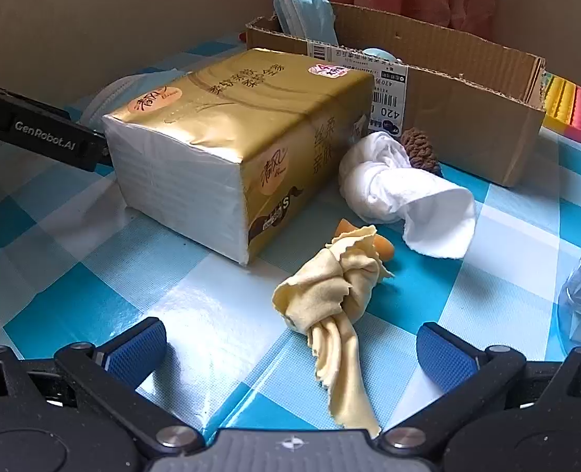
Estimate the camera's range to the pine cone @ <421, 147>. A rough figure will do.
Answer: approximately 20 cm
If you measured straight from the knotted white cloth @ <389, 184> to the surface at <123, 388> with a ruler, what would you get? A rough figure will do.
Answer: approximately 15 cm
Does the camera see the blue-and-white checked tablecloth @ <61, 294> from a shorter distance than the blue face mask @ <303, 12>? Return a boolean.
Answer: true
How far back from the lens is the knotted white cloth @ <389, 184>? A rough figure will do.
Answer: approximately 18 cm
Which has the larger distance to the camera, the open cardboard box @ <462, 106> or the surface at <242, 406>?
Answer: the open cardboard box @ <462, 106>
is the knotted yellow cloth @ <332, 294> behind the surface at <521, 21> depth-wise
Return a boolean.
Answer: false
